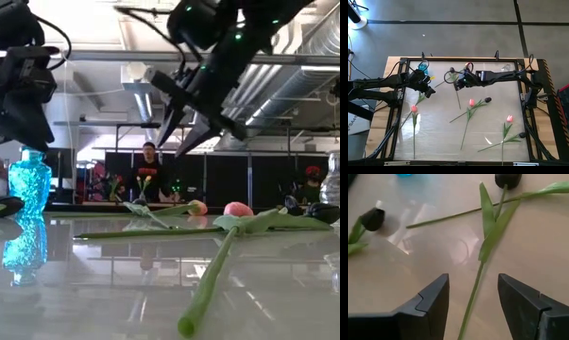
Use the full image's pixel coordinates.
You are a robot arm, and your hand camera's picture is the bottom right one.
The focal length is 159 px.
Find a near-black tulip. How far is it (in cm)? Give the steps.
Pixel: (509, 174)
Edge pixels: (494, 177), (521, 177)
Span in pixels = 521 - 494 = 27 px
Physical span ~ 3.5 cm
Distance = focal length * physical span / span in pixels = 159 * 3.5 / 27 = 20.6 cm
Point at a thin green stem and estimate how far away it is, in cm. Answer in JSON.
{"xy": [471, 299], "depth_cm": 21.2}
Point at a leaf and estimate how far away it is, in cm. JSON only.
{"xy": [490, 223], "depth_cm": 20.9}
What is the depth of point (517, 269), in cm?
20.1
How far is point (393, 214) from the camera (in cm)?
30.1
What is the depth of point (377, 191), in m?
0.332
